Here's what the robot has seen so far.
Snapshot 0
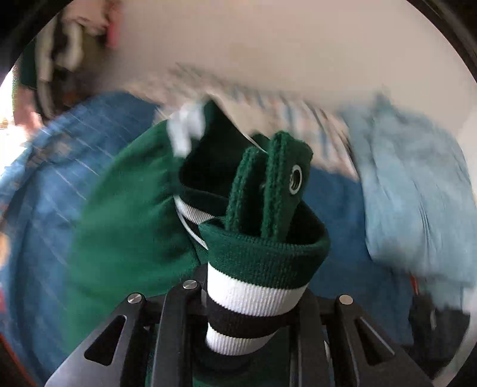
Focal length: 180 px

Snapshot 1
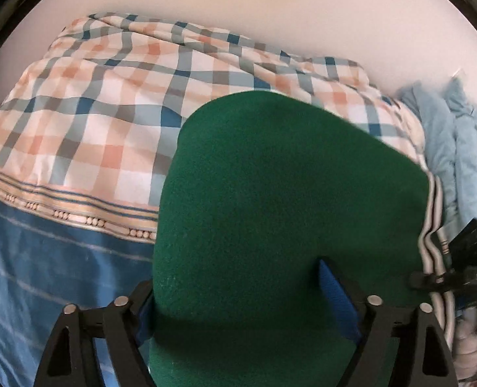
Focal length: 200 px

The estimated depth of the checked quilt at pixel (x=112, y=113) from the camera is 7.9 inches.
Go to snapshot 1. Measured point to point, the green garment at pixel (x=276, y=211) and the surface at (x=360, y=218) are 2.7 inches apart.
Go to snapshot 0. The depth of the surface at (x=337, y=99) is 34.1 inches.
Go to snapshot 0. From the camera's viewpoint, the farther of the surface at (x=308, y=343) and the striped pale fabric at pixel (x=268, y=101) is the striped pale fabric at pixel (x=268, y=101).
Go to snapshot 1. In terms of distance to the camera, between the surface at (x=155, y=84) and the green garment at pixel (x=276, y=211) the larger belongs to the surface at (x=155, y=84).
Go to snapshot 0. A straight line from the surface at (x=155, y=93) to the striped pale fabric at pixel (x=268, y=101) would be 24.2 inches long.
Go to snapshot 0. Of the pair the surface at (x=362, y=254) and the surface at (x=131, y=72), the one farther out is the surface at (x=131, y=72).
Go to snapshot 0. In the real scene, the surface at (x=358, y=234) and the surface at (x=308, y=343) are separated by 20.6 inches, point to point.
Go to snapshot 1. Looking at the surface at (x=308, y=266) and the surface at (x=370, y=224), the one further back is the surface at (x=370, y=224).
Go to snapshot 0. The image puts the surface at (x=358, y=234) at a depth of 17.7 inches.
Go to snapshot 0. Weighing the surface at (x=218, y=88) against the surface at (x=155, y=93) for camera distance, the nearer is the surface at (x=155, y=93).
